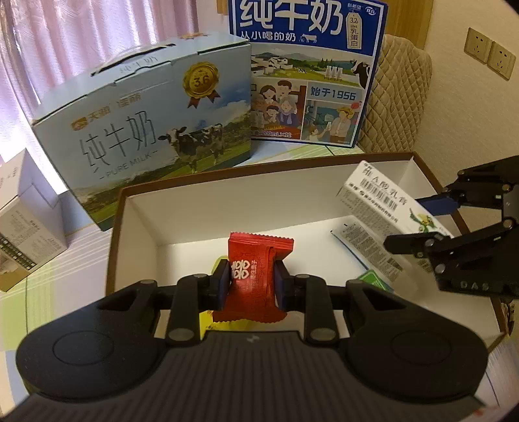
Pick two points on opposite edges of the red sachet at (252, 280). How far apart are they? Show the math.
Physical size ≈ 5.5 cm
Endpoints: (248, 320), (258, 234)
Size in the image = sqrt((258 - 248)^2 + (320 - 234)^2) = 87 px
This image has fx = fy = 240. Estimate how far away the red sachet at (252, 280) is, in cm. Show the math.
Distance from the camera = focal length * physical size / size in the image = 240 * 5.5 / 87 = 15.2 cm
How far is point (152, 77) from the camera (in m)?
0.22
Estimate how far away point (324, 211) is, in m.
0.31
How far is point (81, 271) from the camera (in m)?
0.28
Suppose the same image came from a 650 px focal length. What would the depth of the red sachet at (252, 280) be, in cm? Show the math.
Distance from the camera = focal length * physical size / size in the image = 650 * 5.5 / 87 = 41.1 cm
